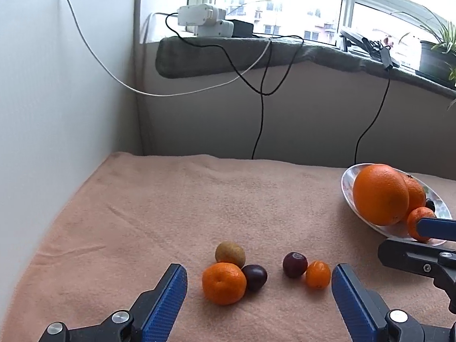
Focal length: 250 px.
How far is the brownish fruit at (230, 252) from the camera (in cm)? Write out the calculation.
True size ~ 2.9 cm
Opposite edges: (216, 249), (245, 257)
Size in the image = sqrt((245 - 216)**2 + (257 - 249)**2) = 30 px
Distance = focal length * true size / size in the image = 250 * 2.9 / 30 = 24.2 cm
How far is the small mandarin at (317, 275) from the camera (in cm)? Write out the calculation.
True size ~ 2.7 cm
Opposite edges: (317, 260), (317, 289)
Size in the image = 289 - 260 = 29 px
Distance = focal length * true size / size in the image = 250 * 2.7 / 29 = 23.3 cm
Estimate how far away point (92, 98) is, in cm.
29.0
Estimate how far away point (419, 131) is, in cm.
52.0
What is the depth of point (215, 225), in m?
0.28
